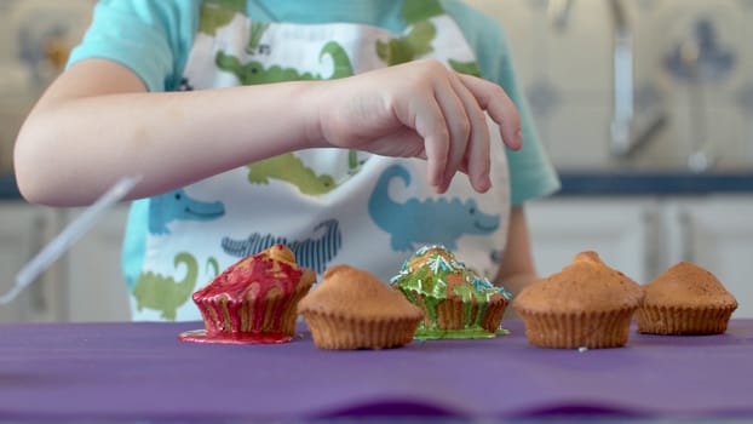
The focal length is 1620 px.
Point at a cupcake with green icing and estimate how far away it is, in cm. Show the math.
Position in the image: (450, 296)
Opposite edges: (402, 265), (501, 331)
Apparent span = √((501 − 402)² + (331 − 265)²) = 119 px
True span ≈ 6.7 cm
Distance from the camera = focal length × true span ÷ apparent span = 1620 × 6.7 ÷ 119 = 91.2 cm
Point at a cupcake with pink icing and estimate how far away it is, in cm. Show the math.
Position in the image: (253, 299)
Opposite edges: (183, 339), (310, 269)
Apparent span = √((310 − 183)² + (339 − 269)²) = 145 px
True span ≈ 8.0 cm
Distance from the camera = focal length × true span ÷ apparent span = 1620 × 8.0 ÷ 145 = 89.4 cm
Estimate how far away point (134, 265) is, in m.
1.267
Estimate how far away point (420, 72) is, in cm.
86.9
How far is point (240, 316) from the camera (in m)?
0.880
